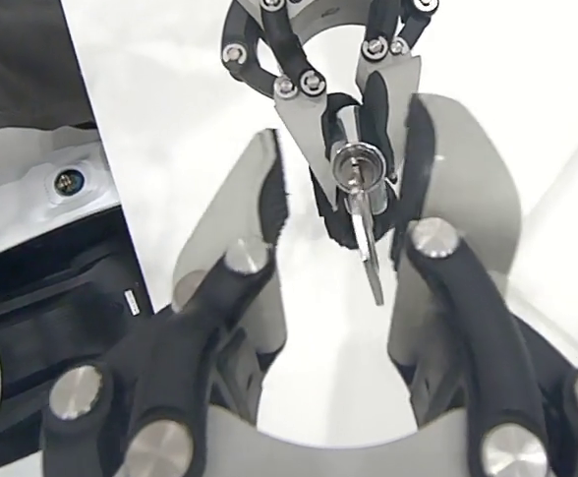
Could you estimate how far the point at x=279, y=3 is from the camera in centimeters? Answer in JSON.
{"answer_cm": 16.2}
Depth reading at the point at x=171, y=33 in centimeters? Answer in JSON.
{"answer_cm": 50.0}
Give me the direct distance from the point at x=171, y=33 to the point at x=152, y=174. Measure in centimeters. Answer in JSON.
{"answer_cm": 15.4}
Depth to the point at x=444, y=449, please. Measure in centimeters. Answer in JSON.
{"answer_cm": 6.6}
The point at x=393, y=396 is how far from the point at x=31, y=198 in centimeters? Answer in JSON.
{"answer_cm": 65.4}
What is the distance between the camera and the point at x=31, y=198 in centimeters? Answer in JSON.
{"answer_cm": 81.2}
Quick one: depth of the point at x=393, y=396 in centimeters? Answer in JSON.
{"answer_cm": 47.0}
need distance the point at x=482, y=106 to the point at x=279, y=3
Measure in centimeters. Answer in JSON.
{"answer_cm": 35.4}
